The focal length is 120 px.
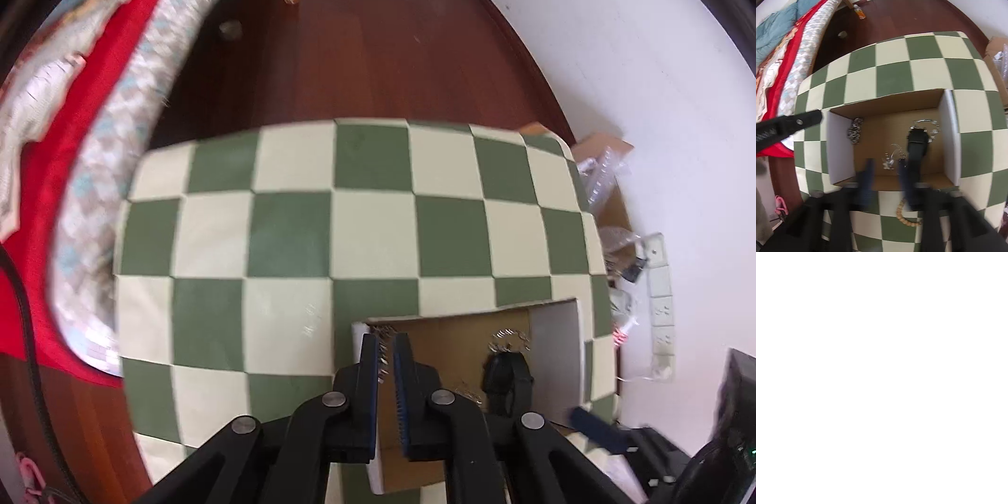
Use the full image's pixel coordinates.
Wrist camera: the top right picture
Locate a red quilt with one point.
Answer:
[792,53]

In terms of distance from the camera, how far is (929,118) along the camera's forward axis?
0.190 m

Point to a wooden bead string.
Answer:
(899, 214)

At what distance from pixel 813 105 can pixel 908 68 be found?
0.258 m

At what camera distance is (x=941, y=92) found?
5.34 inches

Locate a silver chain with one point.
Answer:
[927, 124]

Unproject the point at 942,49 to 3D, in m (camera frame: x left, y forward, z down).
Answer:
(-0.131, 0.199, -0.171)

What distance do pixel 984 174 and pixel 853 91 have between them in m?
0.314

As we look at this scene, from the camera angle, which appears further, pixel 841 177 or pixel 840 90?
pixel 840 90

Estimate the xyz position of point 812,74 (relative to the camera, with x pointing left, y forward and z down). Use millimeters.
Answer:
(226, 317, -171)

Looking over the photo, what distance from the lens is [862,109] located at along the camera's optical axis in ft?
0.600

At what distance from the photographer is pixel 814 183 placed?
25.4 cm

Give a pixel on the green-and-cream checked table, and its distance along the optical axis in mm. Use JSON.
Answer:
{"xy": [896, 71], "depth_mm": 224}

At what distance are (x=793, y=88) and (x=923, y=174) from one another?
0.519 m

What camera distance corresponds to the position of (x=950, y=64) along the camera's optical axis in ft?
0.624

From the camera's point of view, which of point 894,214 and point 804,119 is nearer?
point 804,119

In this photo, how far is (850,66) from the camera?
265 mm

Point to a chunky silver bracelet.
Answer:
(854, 130)

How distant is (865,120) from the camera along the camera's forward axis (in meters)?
0.226

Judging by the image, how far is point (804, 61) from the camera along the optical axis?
15.80 inches

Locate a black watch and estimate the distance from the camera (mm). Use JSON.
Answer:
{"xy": [916, 141], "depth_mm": 149}

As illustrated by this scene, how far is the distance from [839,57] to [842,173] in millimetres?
1054

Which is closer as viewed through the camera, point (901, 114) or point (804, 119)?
point (804, 119)
